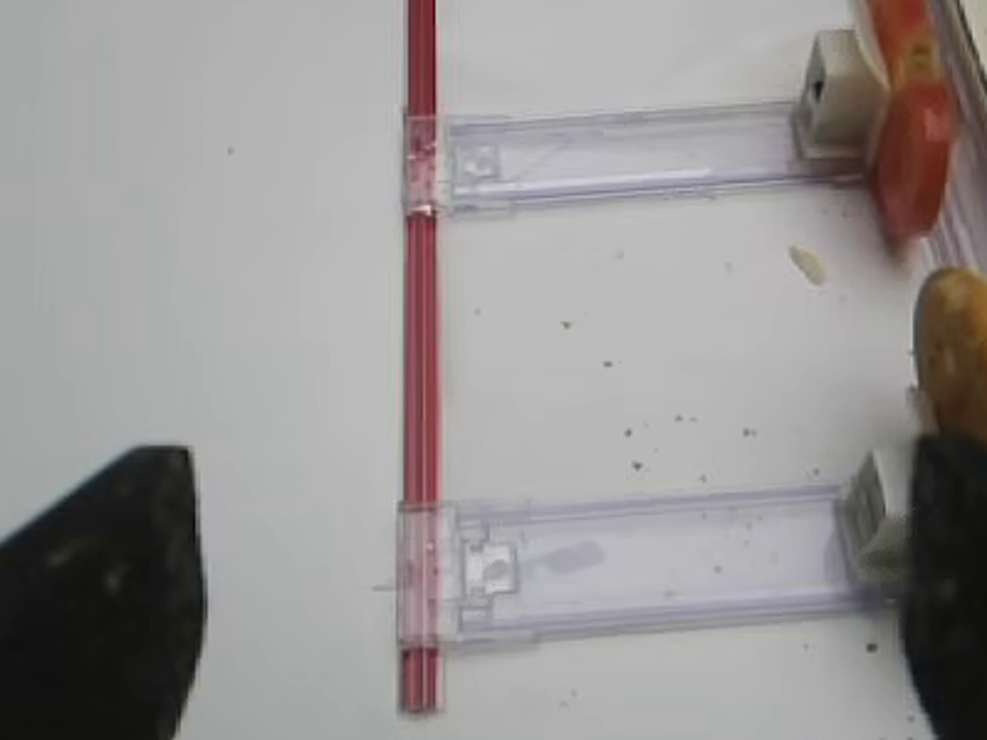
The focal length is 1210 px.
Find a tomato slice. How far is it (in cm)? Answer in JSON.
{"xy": [916, 142], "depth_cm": 34.0}
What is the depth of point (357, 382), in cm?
36.5
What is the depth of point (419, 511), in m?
0.342
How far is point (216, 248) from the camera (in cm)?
39.4
